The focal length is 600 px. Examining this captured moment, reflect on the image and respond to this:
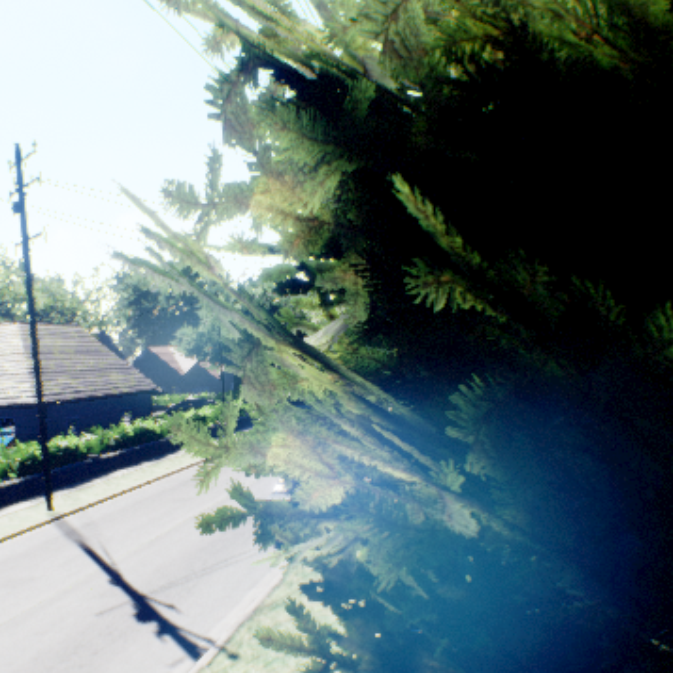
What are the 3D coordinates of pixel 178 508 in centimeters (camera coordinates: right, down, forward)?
(-520, 567, 1875)

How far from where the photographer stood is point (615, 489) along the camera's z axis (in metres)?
0.94

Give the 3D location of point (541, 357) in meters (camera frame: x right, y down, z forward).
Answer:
(0.26, 0.03, 0.81)

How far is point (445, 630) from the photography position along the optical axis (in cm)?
144

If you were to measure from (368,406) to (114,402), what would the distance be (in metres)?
33.6

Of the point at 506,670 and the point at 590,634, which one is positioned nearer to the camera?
the point at 590,634

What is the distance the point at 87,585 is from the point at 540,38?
13.6 metres

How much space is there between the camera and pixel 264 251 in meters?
1.81

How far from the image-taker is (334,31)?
1378 mm

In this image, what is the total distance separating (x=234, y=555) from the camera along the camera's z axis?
13.8m

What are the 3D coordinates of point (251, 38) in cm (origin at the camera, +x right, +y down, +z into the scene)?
(-17, -57, 123)

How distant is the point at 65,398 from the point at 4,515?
1038 centimetres

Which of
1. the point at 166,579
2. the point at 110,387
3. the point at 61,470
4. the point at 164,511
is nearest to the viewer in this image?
the point at 166,579

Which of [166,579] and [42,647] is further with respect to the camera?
[166,579]

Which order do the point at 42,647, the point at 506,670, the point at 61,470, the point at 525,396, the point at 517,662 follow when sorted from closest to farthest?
the point at 525,396 → the point at 506,670 → the point at 517,662 → the point at 42,647 → the point at 61,470

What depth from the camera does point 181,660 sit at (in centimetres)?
864

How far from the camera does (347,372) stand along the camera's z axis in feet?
4.25

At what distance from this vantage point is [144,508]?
18.9 meters

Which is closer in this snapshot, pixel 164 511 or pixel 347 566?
pixel 347 566

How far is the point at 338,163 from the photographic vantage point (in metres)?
1.03

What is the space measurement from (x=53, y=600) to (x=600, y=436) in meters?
12.9

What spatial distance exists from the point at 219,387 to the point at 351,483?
241ft

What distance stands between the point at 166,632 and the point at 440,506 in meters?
10.5
